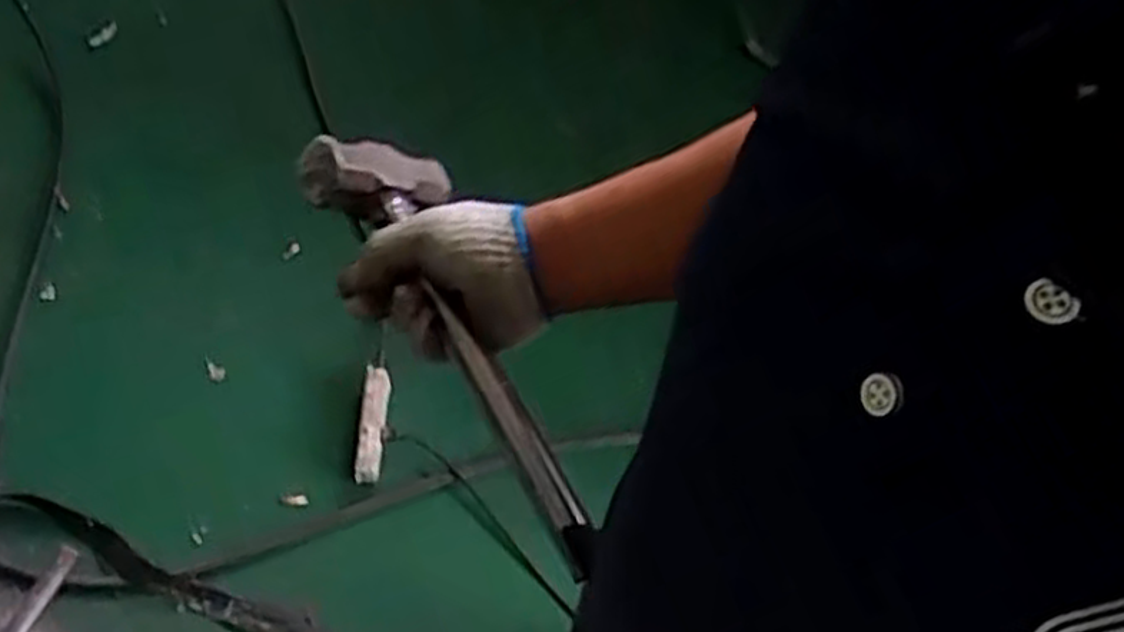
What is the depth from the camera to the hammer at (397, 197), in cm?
66.8
